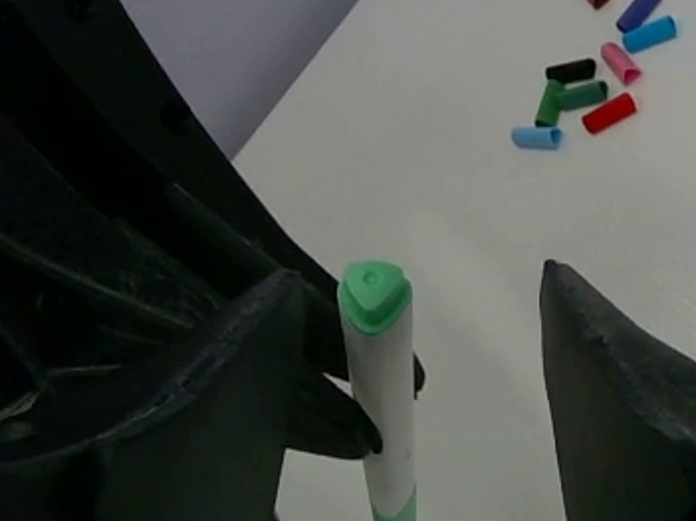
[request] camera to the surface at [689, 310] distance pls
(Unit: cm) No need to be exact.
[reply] 36
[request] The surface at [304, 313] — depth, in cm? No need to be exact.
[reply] 14
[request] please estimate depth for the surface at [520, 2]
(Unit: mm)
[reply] 525
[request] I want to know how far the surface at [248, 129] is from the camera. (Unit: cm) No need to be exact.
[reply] 74
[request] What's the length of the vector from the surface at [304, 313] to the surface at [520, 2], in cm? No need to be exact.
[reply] 44
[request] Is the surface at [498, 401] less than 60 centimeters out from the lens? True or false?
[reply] True
